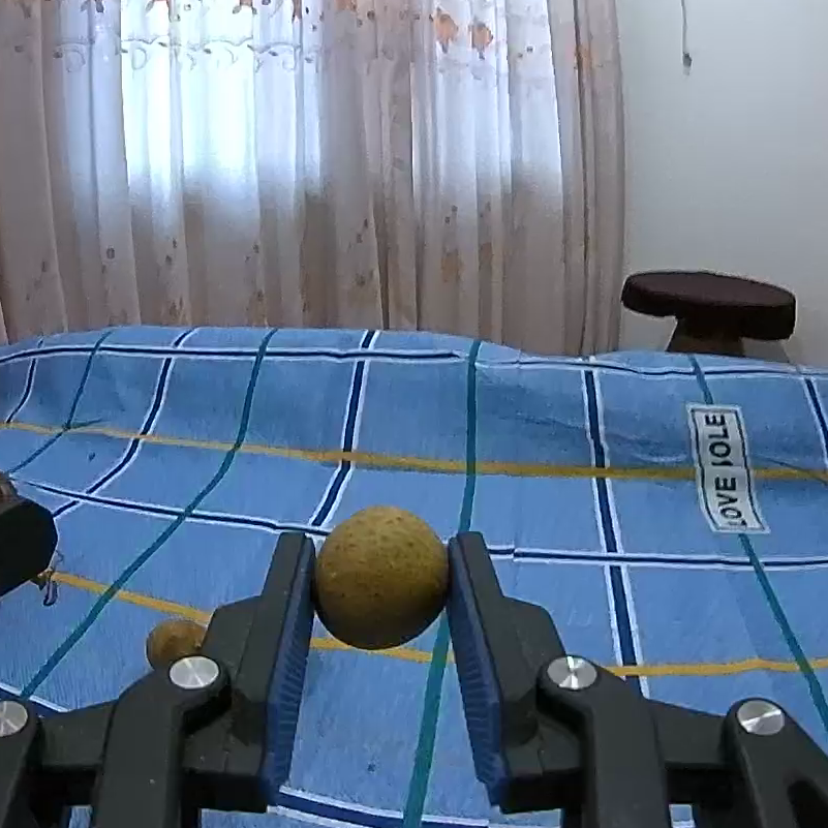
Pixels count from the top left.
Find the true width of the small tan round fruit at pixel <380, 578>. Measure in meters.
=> To fit around the small tan round fruit at pixel <380, 578>, the fingers should spread 0.027 meters.
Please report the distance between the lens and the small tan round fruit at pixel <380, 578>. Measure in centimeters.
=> The camera is separated from the small tan round fruit at pixel <380, 578> by 10.8 centimeters.
